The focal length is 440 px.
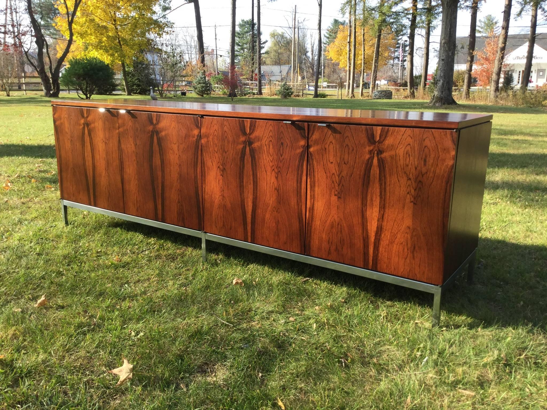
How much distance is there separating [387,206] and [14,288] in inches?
95.5

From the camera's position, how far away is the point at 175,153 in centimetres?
322

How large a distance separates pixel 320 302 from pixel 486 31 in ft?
232

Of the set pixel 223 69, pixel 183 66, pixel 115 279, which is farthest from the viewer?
pixel 223 69

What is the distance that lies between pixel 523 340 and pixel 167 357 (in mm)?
1849

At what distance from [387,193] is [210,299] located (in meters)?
1.29

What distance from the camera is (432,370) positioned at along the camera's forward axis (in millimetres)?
2100

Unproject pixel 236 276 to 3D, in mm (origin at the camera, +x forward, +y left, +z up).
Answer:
(3125, 265, -512)

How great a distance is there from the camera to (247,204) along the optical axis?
297 cm

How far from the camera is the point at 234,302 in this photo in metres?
2.77

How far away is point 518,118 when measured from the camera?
13820 mm

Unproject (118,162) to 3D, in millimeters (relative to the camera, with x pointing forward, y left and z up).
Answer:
(3553, 1264, 345)

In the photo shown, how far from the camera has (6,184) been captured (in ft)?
17.3

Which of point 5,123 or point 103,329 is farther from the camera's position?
point 5,123

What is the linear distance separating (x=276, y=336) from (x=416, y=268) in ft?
2.80

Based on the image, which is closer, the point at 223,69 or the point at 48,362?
the point at 48,362

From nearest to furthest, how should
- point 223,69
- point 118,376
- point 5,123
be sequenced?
1. point 118,376
2. point 5,123
3. point 223,69

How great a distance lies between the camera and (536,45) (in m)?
60.4

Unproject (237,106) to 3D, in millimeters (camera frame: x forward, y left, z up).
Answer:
(3410, 285, 767)

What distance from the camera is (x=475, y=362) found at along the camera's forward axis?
215 centimetres

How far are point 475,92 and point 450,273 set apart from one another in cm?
2855

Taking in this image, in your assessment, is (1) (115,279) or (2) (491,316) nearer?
(2) (491,316)

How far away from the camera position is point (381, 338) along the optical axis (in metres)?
2.37
